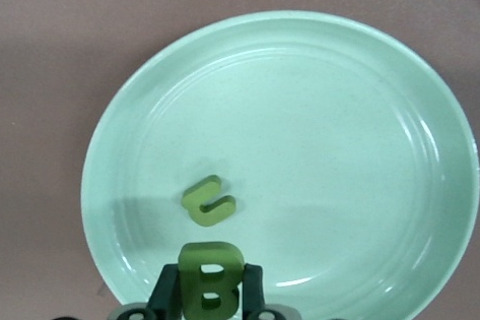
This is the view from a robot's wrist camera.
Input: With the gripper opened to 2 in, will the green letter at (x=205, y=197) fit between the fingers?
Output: yes
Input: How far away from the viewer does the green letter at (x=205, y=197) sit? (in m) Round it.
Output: 0.21 m
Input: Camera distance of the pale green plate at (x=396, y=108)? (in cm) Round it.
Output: 20 cm
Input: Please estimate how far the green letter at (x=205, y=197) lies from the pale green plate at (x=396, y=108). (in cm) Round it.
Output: 11 cm
